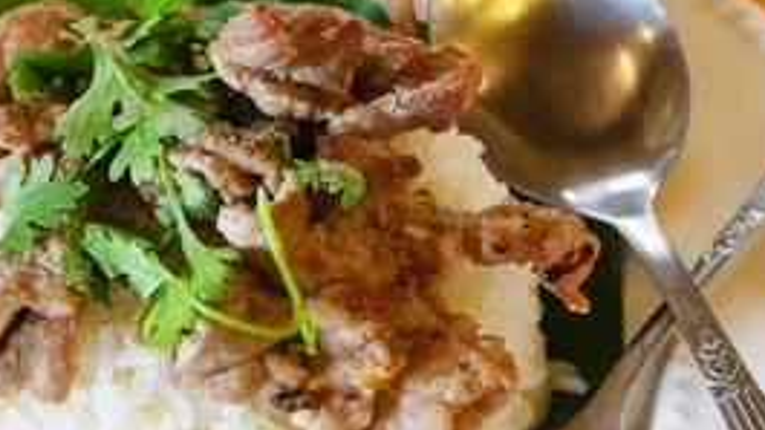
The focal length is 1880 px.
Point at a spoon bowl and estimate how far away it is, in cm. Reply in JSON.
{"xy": [561, 53], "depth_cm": 39.3}
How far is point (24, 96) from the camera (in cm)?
34.9
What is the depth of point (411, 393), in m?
0.33
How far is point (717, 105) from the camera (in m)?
0.38
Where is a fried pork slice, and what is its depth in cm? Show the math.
Location: (342, 70)
Endpoints: (212, 44), (471, 96)
Size in the image = √((471 - 212)² + (96 - 44)²) = 264 px
Real size ≈ 4.8 cm
Distance from the camera = focal length × real size / size in the image = 1880 × 4.8 / 264 = 34.2 cm
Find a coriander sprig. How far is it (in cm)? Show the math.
Location: (131, 148)
Endpoints: (85, 21), (203, 318)
Size in the image = √((203 - 85)² + (318 - 21)²) = 320 px
Real size ≈ 5.7 cm
Distance from the camera = focal length × real size / size in the image = 1880 × 5.7 / 320 = 33.5 cm
